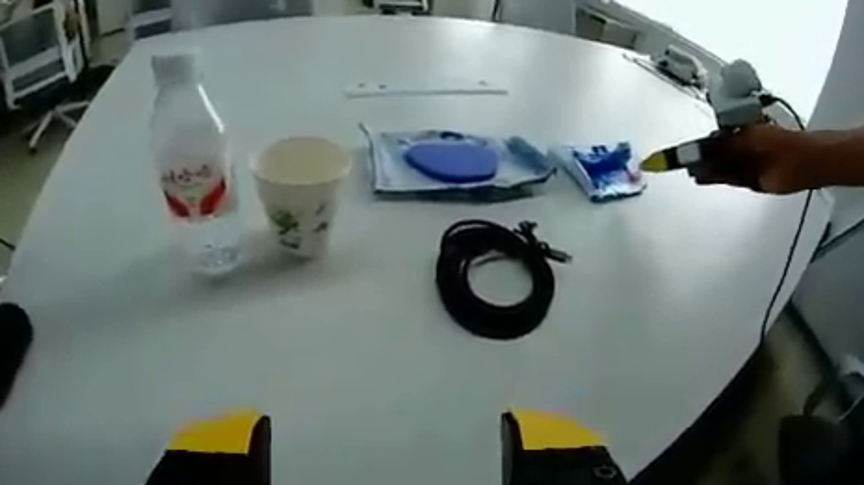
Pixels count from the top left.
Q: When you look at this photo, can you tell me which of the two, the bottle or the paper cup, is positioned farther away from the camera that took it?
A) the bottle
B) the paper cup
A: B)
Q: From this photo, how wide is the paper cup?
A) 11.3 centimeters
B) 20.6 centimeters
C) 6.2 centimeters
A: C)
